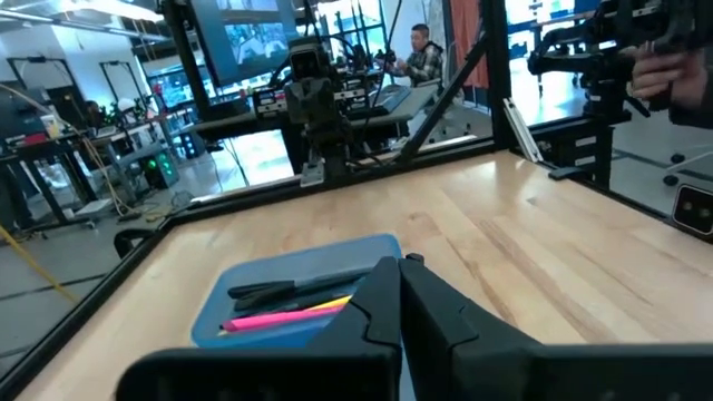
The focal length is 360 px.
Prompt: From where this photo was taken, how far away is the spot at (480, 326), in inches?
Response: It's roughly 2.5 in from the lens.

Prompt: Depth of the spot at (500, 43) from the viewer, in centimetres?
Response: Close to 69.7 cm.

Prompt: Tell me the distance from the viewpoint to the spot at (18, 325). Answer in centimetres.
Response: 208.4 cm or so.

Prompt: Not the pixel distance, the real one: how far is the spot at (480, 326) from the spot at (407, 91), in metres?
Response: Roughly 1.303 m in a straight line.

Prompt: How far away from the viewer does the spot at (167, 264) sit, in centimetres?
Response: It's roughly 59.2 cm from the lens.

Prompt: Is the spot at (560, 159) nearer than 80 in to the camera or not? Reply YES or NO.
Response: YES

